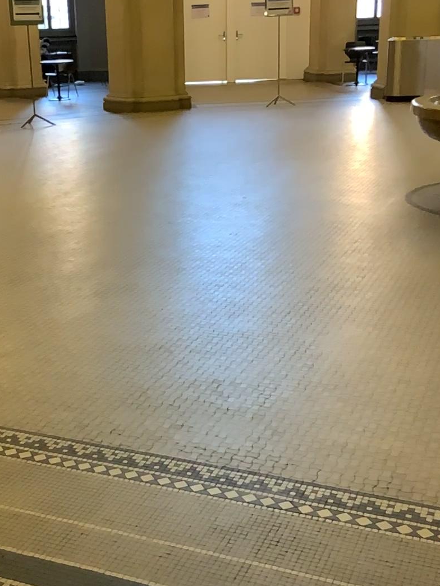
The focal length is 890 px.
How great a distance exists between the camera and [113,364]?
4.09m

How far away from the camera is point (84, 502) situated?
2.95 metres

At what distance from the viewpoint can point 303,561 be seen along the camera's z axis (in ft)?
8.61

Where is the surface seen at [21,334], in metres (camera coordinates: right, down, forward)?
(-1.00, 0.21, 4.44)

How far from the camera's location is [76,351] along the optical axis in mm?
4231

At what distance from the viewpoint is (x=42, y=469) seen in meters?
3.16

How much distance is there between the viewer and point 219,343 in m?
4.32

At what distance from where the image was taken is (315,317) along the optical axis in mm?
4642

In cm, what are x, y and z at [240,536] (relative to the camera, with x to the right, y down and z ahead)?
(6, 75, 276)

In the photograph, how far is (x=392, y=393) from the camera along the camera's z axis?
376cm

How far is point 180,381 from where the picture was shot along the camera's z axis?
3.90 meters
